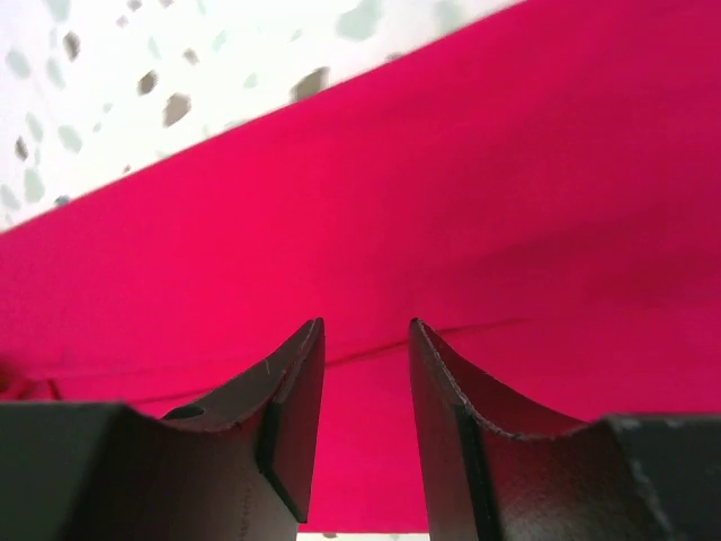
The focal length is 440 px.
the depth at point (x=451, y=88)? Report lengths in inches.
~7 inches.
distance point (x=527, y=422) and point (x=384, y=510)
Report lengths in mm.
~211 millimetres.
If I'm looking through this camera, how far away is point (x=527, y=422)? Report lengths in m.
~0.07 metres.
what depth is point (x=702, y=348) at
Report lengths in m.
~0.16 metres.
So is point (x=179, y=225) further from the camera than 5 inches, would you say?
Yes.
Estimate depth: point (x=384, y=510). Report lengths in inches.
~10 inches.
